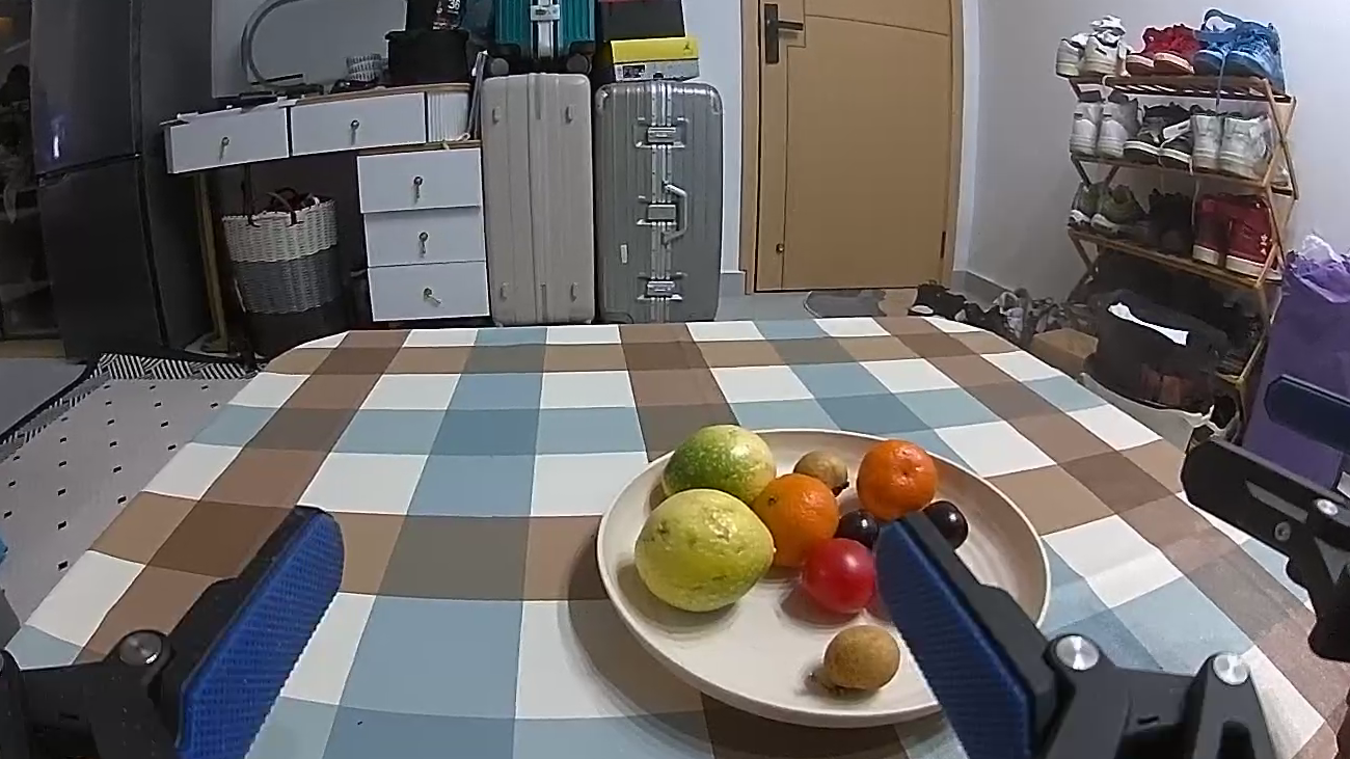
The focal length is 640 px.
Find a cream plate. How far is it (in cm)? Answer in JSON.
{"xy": [755, 653], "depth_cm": 21.4}
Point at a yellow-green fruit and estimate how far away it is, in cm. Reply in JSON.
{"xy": [703, 549], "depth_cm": 22.0}
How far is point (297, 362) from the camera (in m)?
0.511
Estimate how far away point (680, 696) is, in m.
0.200
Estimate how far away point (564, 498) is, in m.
0.327
